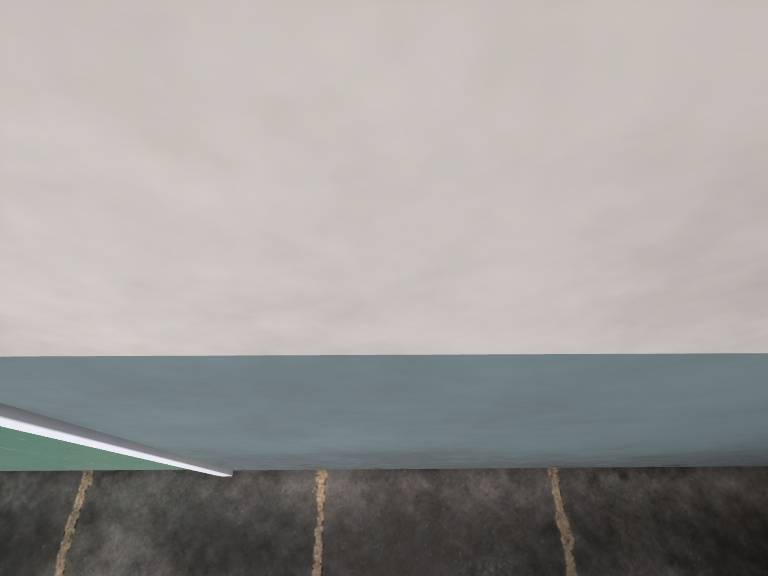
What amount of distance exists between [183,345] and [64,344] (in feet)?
0.252

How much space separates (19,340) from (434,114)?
0.303 m

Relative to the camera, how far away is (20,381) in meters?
0.354

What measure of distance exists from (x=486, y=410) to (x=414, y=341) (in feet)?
0.776

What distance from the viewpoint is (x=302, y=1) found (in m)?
0.093

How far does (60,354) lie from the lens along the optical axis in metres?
0.295

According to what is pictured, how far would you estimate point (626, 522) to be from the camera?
104.5 centimetres

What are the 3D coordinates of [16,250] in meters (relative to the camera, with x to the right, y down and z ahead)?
(-0.156, -0.016, 0.179)

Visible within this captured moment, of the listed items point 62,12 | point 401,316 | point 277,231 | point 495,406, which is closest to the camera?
point 62,12

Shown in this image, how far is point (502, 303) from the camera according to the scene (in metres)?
0.229

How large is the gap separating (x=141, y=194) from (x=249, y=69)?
2.74 inches

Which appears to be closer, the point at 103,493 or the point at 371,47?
the point at 371,47

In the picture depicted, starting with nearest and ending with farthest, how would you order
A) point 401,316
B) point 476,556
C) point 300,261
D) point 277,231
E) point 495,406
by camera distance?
point 277,231 → point 300,261 → point 401,316 → point 495,406 → point 476,556

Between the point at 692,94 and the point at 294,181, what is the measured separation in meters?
0.119

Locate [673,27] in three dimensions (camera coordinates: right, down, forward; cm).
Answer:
(6.8, -6.1, 9.9)

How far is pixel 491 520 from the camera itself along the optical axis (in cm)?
104.4

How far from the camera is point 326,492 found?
3.507 ft

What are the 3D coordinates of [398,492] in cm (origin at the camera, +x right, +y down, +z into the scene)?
(3.7, 51.9, 107.1)

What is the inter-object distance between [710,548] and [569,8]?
1.378 meters

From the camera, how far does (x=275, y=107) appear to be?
117 mm

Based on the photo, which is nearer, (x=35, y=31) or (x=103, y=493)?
(x=35, y=31)

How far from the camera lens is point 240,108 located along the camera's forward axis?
0.117m

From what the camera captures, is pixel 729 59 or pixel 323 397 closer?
pixel 729 59
